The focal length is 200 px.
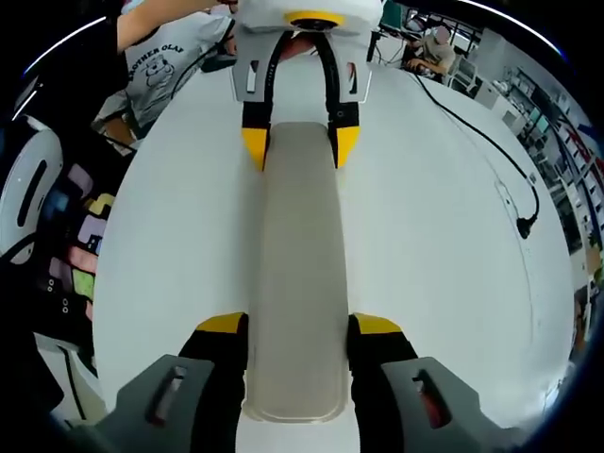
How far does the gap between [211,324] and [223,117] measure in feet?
0.851

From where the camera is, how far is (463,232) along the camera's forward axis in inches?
6.49

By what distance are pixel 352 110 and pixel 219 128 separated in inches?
6.75

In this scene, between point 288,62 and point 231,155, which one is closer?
point 231,155

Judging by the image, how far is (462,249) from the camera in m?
0.156

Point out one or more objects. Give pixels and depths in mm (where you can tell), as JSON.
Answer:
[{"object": "table", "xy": [444, 264], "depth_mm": 149}, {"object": "cutlery case", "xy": [297, 245], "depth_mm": 116}, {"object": "grey shirt", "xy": [170, 57]}]

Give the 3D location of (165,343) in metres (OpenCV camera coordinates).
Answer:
(-0.108, 0.095, 0.113)

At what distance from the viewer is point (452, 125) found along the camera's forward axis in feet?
0.893

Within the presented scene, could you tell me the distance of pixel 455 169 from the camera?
209 millimetres

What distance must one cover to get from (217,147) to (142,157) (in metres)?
0.129

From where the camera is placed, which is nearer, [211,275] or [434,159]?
[211,275]

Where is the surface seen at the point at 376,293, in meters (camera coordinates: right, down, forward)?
(0.059, 0.051, 0.139)

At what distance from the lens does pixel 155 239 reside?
153 mm

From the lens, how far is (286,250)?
0.115m

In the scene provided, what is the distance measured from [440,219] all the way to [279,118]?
0.225 metres

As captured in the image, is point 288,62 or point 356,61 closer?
point 356,61

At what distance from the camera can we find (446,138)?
0.243 meters

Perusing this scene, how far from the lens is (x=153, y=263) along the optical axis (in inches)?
5.61
